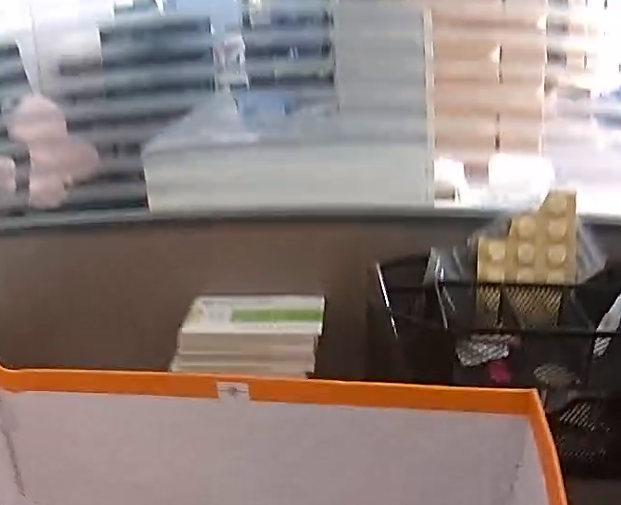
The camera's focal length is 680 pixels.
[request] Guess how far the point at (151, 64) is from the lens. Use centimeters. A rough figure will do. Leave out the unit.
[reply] 45
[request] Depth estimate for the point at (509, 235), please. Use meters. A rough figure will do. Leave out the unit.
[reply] 0.45
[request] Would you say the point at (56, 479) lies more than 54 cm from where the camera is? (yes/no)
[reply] No
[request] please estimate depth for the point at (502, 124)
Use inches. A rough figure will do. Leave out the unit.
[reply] 18
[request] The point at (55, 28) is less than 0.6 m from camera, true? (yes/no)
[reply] Yes
